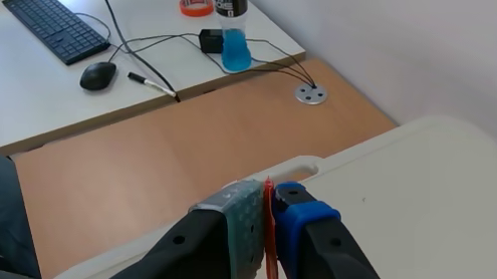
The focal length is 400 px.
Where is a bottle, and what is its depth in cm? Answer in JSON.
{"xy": [232, 18], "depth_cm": 83.7}
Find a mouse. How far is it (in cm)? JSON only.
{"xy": [97, 74], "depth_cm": 85.0}
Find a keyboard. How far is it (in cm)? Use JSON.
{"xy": [54, 22], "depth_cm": 99.5}
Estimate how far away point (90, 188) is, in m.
0.694
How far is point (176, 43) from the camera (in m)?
0.979
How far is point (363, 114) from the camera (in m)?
0.851
